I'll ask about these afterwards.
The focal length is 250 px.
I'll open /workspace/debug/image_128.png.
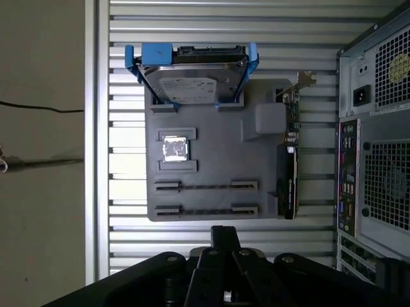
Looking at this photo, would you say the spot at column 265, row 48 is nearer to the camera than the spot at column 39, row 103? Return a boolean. True
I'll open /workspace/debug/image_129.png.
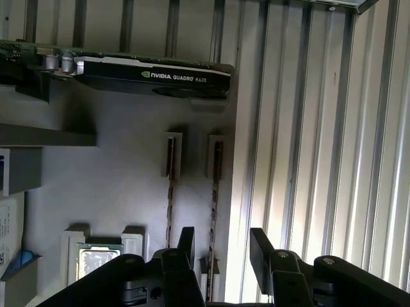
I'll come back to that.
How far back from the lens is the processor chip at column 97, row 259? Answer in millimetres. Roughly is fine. 203 millimetres
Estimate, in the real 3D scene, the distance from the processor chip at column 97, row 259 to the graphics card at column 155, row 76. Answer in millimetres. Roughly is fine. 155 millimetres
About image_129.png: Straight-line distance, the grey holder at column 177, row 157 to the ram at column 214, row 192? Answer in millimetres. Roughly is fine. 45 millimetres
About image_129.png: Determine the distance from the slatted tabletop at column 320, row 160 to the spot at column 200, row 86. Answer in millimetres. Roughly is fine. 144 millimetres
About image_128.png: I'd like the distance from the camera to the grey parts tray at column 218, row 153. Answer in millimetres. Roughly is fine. 369 millimetres
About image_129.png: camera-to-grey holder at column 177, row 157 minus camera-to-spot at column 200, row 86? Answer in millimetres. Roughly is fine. 57 millimetres
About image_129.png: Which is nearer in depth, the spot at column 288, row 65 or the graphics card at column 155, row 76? The graphics card at column 155, row 76
